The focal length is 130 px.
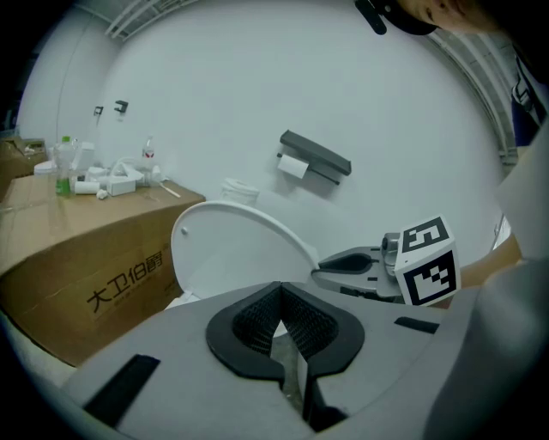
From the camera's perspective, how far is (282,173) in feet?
1.77

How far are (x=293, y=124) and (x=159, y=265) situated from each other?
0.82 m

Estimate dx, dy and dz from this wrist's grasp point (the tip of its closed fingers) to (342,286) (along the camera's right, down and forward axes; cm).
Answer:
(7.8, 3.6, 4.0)

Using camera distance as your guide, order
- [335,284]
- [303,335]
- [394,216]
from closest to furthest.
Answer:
1. [303,335]
2. [335,284]
3. [394,216]

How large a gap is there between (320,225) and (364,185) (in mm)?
269

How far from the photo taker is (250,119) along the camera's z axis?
0.48 m

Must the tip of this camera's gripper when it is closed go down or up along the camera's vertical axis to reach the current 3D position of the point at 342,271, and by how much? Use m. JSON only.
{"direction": "down", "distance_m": 0.023}

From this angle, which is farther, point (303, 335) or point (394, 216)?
point (394, 216)

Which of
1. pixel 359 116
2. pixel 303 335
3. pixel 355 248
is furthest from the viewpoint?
pixel 359 116

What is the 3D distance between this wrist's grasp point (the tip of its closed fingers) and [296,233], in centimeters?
49.5

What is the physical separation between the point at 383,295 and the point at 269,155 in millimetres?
567

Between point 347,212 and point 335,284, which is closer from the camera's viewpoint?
point 335,284

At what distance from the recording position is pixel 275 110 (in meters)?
0.46

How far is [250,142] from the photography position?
51.2cm

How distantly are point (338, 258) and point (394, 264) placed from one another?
0.09 meters

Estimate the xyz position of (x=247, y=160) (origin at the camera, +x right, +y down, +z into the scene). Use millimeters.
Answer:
(-132, -259, 537)

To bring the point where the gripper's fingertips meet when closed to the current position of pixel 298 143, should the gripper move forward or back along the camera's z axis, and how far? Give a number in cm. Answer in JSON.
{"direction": "forward", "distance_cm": 31.7}

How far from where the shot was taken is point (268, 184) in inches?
22.01

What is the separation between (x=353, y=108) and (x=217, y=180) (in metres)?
0.70

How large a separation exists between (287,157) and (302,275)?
1.340 ft

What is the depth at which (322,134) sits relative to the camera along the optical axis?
0.47 m

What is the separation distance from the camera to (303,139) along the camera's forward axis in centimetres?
45.5

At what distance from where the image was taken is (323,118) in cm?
44.2

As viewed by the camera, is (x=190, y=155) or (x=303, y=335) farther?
(x=190, y=155)

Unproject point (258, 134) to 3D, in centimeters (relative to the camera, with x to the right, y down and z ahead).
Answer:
(-8.0, -36.3, 49.8)

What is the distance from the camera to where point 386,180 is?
0.48 metres

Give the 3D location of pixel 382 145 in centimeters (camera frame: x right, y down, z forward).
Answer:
(46.5, -32.5, 43.7)
